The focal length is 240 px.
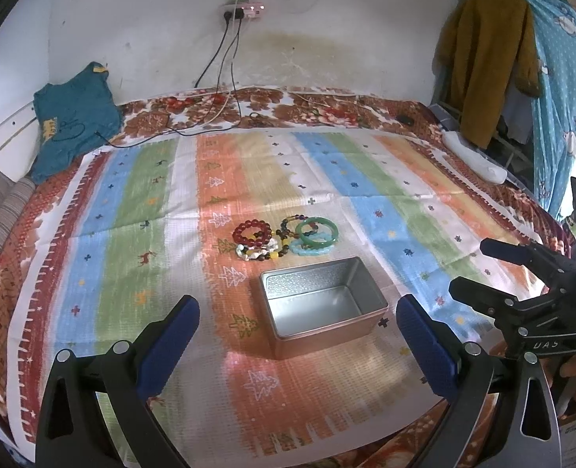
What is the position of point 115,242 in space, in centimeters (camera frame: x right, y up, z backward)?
(-31.8, -1.6, -36.3)

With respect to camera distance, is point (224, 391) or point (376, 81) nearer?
point (224, 391)

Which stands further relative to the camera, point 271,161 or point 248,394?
point 271,161

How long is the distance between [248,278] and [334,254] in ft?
0.509

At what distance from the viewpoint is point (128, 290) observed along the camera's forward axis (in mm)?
302

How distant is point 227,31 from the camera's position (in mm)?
735

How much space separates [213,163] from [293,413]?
0.562 meters

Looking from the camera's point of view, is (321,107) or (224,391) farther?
(321,107)

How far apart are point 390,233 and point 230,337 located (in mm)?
367

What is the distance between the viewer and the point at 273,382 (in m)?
0.245

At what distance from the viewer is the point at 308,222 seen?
1.518 feet

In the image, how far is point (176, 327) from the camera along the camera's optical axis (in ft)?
0.293

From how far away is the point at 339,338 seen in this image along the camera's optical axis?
0.277m

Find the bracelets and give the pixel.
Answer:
[286,239]

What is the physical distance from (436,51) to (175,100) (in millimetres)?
1439

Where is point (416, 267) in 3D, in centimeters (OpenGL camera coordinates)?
(23.9, -6.4, -40.4)

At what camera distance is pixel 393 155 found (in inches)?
30.37

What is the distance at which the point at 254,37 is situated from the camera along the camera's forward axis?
2.580ft
